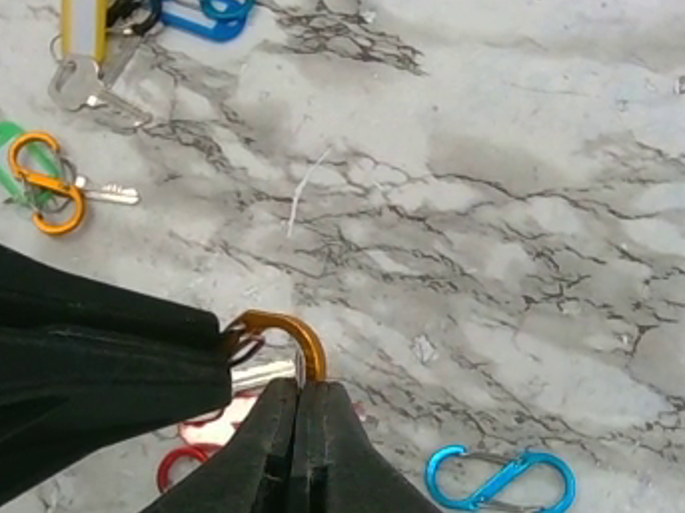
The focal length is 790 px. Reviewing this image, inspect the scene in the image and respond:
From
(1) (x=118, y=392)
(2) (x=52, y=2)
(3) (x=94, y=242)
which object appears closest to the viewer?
(1) (x=118, y=392)

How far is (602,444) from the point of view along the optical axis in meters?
0.275

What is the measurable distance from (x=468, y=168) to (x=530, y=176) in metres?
0.024

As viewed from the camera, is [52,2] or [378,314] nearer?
[378,314]

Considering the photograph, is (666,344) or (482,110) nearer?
(666,344)

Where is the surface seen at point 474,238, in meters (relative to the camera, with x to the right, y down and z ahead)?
(0.051, -0.007, 0.306)

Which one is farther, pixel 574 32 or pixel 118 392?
pixel 574 32

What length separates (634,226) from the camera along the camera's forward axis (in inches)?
11.65

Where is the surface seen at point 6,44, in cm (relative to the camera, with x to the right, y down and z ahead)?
(-15.9, -10.0, 37.5)

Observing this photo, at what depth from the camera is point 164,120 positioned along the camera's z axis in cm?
34.7

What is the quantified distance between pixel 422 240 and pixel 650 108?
102mm

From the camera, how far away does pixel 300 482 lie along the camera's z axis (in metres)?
0.092

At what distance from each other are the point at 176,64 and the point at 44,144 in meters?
0.069

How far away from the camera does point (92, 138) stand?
13.80 inches

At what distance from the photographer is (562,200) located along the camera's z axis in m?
0.304

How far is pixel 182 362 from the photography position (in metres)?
0.145

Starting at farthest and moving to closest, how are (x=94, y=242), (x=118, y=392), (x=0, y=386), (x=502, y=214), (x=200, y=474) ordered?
(x=94, y=242)
(x=502, y=214)
(x=118, y=392)
(x=0, y=386)
(x=200, y=474)

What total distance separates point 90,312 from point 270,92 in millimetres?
221

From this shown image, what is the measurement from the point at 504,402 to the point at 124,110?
0.673 feet

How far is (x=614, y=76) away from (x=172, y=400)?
23.9 centimetres

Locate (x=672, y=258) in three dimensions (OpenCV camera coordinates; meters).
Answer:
(0.121, 0.001, 0.290)

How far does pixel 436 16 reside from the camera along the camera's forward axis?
0.338 metres

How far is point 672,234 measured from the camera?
11.53 inches
